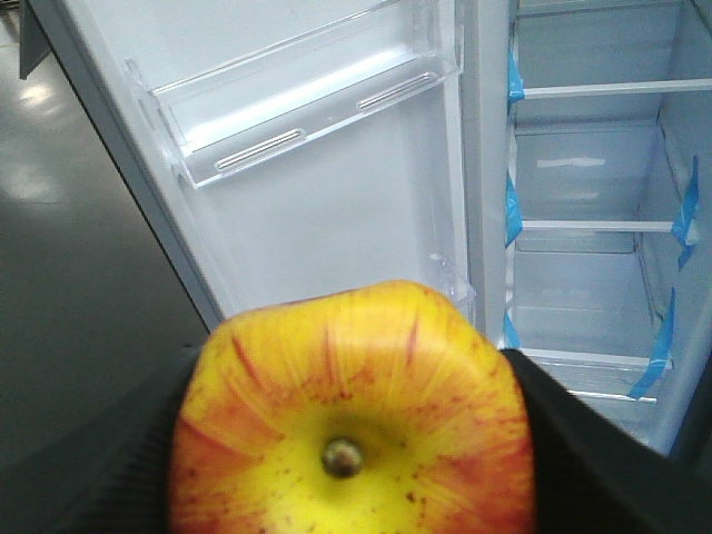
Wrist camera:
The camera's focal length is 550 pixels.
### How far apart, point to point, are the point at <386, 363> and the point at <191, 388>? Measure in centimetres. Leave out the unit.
3

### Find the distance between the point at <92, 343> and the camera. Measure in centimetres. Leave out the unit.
187

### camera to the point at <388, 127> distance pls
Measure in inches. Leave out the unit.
24

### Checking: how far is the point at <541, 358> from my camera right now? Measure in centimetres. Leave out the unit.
106

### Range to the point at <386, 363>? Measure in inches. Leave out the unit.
3

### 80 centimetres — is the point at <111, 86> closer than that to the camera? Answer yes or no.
Yes

